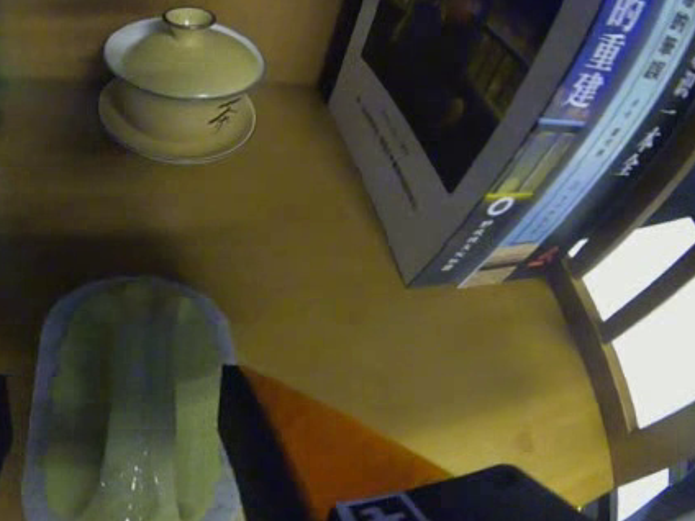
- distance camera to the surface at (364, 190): 319 mm.
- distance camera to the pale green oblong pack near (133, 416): 145 mm.
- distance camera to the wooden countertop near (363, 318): 263 mm.
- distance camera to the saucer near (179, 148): 267 mm.
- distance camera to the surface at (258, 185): 293 mm.
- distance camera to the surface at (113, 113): 261 mm.
